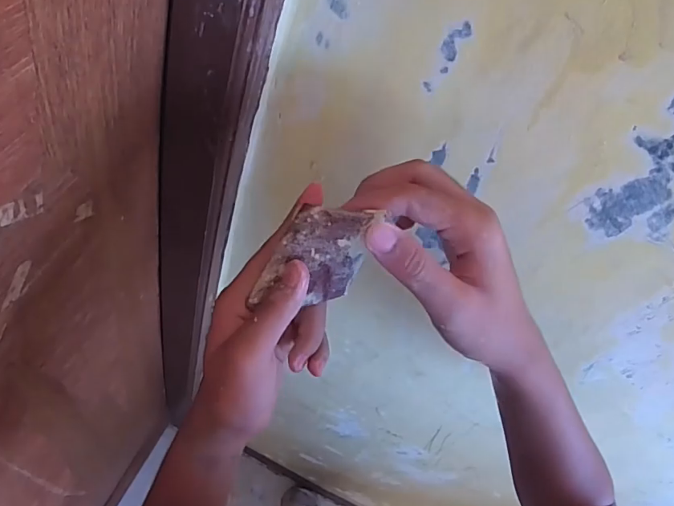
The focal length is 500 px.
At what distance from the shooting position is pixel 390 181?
0.981ft

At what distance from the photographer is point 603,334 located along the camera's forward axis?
441 millimetres

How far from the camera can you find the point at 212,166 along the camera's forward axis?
0.420 m

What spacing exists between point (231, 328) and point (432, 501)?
3.122ft

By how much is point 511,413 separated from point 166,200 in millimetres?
385

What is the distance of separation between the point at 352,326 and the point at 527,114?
382 mm

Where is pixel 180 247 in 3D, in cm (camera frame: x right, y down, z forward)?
(-17.9, -0.8, 55.1)

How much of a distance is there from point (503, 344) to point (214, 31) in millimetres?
279

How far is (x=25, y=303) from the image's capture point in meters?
0.333

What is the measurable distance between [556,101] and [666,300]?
0.703 feet

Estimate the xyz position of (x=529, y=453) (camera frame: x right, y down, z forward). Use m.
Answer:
(0.158, 0.158, 0.354)

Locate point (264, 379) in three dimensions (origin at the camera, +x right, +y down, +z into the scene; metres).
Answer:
(-0.043, 0.076, 0.287)

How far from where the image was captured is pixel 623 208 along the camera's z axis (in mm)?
339

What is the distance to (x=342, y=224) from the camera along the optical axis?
0.917ft

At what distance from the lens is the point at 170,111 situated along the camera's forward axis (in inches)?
15.18

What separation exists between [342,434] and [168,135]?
27.80 inches

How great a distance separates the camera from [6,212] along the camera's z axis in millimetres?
261

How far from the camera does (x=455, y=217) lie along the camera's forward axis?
27.1 centimetres
